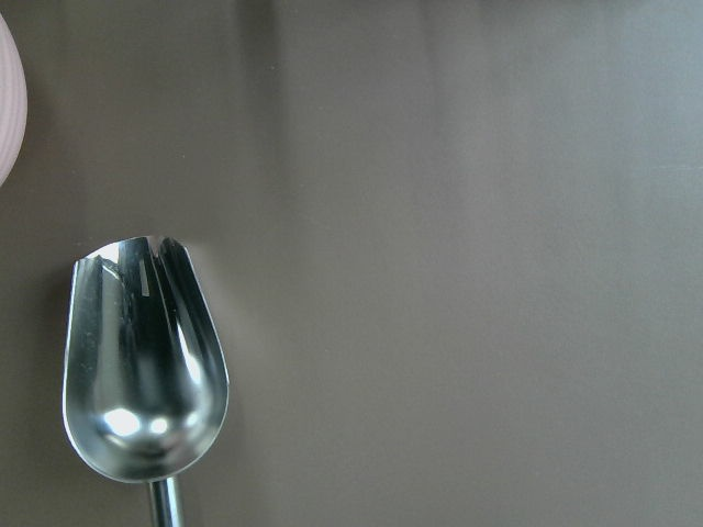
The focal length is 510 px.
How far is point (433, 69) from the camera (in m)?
0.342
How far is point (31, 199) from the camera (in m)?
0.326
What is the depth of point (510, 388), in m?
0.352
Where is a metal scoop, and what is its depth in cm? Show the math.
Position in the image: (142, 363)
Edges: (139, 482), (155, 238)
Span in the image = √((155 − 139)² + (482 − 238)²) = 245 px
Physical span ≈ 14.5 cm
Depth = focal length × physical span / span in the image = 510 × 14.5 / 245 = 30.2 cm
